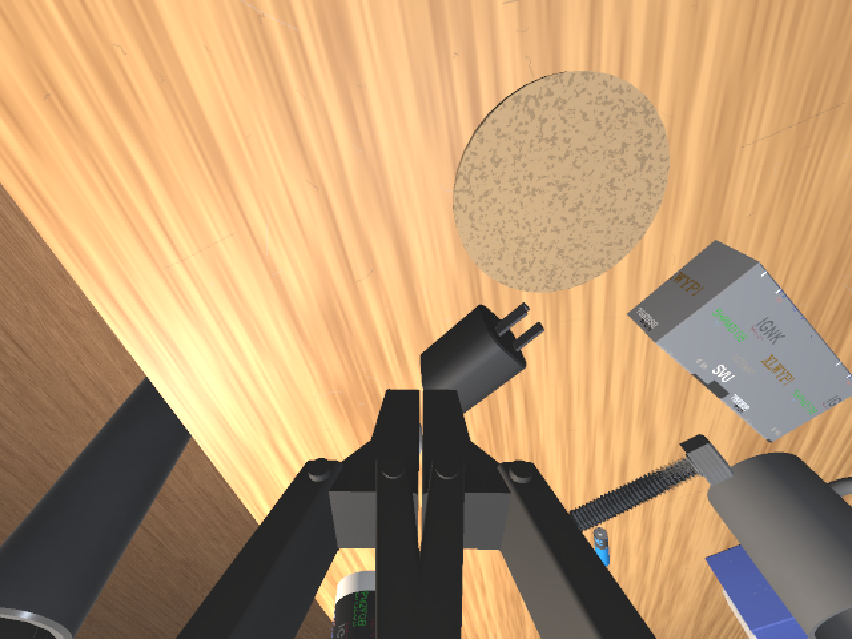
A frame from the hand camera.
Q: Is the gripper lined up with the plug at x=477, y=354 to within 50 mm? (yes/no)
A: yes
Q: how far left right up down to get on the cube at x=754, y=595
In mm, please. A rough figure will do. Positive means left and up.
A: (-266, -269)
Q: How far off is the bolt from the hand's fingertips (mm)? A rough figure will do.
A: 227
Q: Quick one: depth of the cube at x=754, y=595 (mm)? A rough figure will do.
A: 312
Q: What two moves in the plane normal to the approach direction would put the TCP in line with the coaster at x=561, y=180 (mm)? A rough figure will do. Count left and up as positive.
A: (-58, +49)
